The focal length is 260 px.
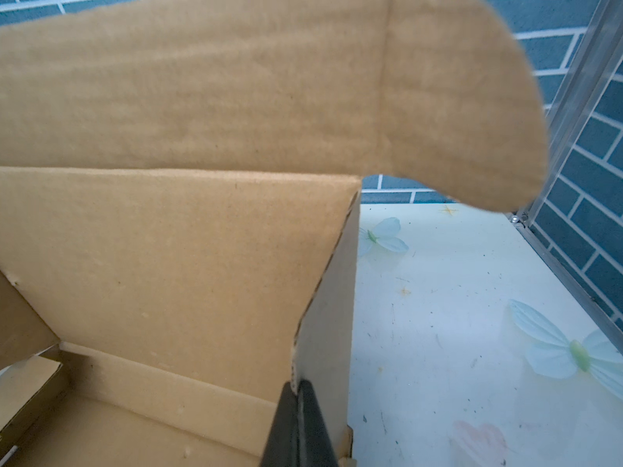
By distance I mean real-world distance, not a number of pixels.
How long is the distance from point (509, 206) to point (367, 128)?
0.043m

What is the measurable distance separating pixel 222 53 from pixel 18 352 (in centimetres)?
26.2

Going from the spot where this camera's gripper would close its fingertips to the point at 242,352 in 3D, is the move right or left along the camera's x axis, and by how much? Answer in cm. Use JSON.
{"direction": "left", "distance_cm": 3.4}

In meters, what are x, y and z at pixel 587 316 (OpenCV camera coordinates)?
(0.299, 0.084, 0.304)

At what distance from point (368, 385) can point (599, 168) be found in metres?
0.412

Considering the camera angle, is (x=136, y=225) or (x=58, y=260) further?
(x=58, y=260)

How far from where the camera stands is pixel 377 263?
373mm

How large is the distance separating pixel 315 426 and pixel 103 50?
0.405 ft

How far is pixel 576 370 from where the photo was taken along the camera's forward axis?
0.258 metres

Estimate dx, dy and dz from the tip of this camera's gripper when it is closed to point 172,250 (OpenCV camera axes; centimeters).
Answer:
(-5.8, -4.6, 2.8)

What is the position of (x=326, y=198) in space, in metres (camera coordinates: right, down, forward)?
(0.005, -0.011, 0.091)

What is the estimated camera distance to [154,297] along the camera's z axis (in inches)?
5.65

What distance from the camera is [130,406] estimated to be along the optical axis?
0.225 metres

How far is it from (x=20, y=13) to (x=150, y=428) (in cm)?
57.1

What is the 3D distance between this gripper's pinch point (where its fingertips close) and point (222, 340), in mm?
73

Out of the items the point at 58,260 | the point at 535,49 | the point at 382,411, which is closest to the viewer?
the point at 58,260

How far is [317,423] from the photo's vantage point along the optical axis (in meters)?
0.071

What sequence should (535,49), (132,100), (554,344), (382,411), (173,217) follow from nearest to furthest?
(132,100) < (173,217) < (382,411) < (554,344) < (535,49)

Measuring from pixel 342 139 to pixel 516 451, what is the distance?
0.272 meters

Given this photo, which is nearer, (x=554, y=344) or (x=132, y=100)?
(x=132, y=100)

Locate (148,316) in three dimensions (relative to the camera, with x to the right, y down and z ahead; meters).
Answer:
(-0.101, 0.048, 0.155)

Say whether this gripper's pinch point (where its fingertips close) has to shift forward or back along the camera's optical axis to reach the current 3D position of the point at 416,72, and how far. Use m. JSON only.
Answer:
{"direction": "back", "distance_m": 0.024}

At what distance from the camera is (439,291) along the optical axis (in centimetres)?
33.4

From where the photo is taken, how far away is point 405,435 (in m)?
0.218

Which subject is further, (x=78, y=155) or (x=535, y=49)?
(x=535, y=49)

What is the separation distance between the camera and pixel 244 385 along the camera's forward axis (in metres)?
0.174

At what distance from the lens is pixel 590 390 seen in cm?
24.6
